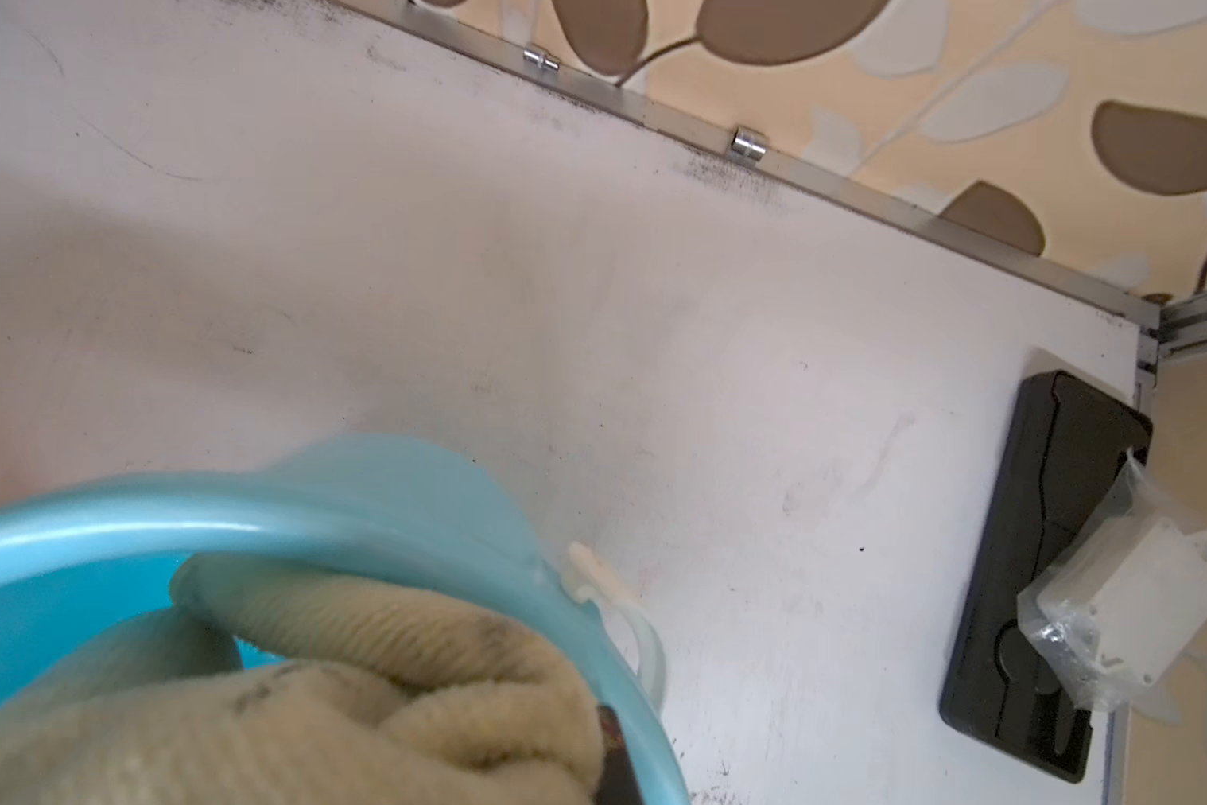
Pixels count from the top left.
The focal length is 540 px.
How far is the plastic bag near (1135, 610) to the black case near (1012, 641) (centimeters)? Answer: 6.5 centimeters.
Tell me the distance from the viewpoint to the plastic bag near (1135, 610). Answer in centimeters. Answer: 32.4 centimeters.
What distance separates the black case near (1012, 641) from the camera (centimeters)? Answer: 35.2 centimeters.
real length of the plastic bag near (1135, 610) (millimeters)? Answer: 126 millimeters.
